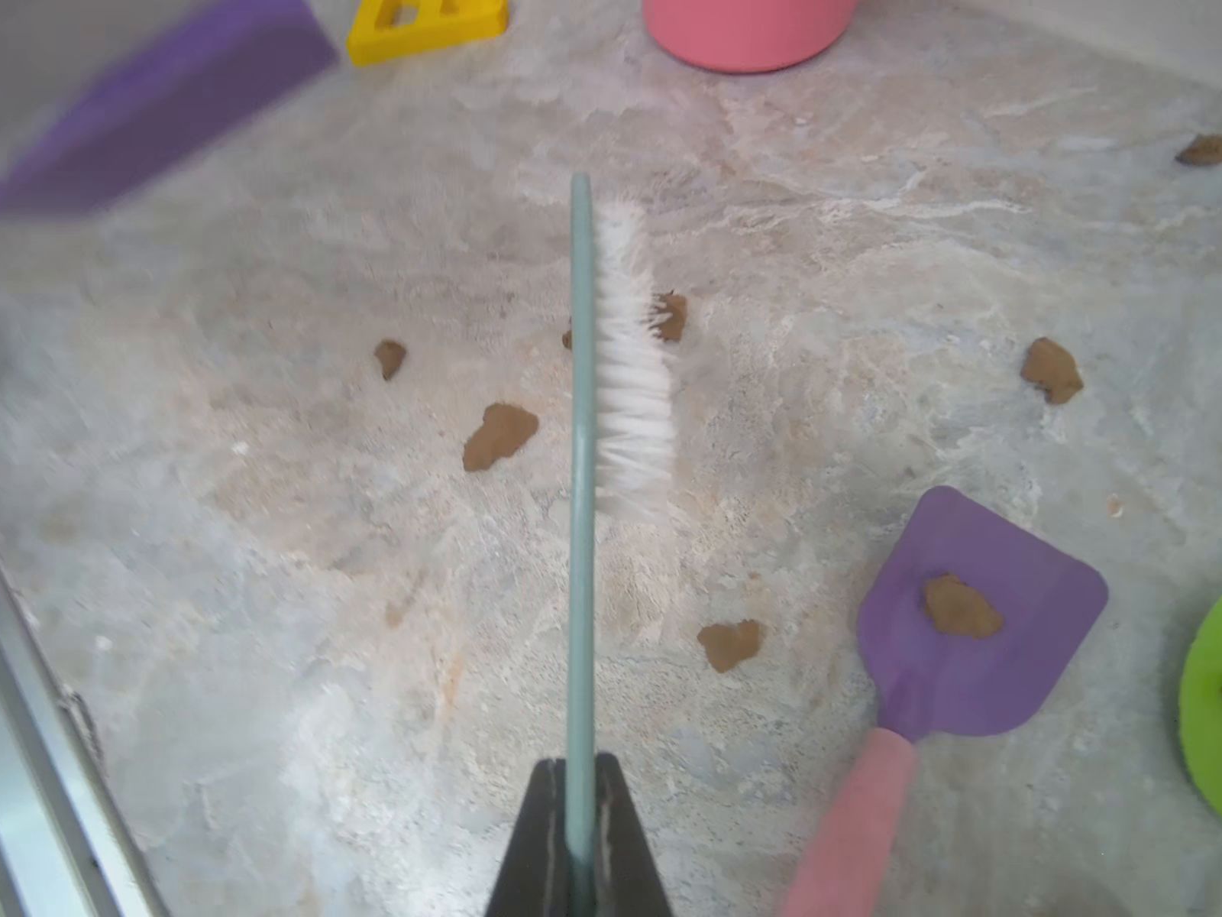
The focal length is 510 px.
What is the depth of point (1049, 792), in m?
0.201
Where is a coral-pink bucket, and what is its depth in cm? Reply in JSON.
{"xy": [733, 36], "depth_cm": 35.6}
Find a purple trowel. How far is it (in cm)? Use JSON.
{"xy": [962, 685], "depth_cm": 20.9}
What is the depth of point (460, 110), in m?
0.401
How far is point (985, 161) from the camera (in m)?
0.331
